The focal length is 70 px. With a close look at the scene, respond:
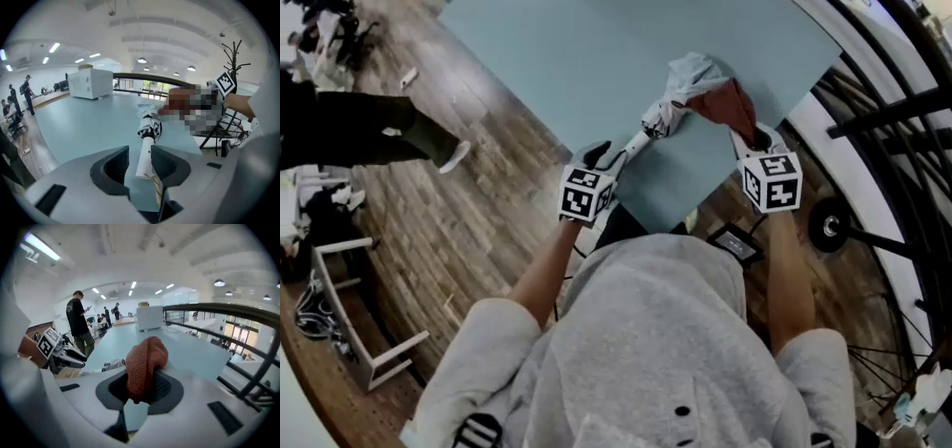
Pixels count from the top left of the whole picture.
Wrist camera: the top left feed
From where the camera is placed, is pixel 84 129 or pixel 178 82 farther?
pixel 178 82

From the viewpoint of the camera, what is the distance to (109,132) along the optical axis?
225 millimetres

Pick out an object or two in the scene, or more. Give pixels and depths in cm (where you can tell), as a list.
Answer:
- white box (90, 83): 43.3 cm
- coat stand (234, 67)

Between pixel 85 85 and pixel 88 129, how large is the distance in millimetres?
460

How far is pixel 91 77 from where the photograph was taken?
0.417m

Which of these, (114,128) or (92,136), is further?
(114,128)

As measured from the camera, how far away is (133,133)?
233 mm

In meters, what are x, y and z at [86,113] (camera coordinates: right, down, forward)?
(-0.297, 0.005, 0.310)

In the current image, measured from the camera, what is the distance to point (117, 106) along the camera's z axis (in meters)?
0.444

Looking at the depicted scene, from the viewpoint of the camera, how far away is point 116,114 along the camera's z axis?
0.349m

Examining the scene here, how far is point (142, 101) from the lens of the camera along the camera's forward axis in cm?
60.6

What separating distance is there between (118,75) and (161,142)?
93.0cm

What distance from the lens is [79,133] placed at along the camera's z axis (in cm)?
18.8

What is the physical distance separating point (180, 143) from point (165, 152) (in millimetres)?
182

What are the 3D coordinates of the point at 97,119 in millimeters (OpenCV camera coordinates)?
(-197, 33, 280)

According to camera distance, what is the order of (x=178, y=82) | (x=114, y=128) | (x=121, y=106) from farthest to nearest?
(x=178, y=82) → (x=121, y=106) → (x=114, y=128)

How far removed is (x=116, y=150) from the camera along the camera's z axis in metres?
0.088

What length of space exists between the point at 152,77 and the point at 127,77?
31.5cm
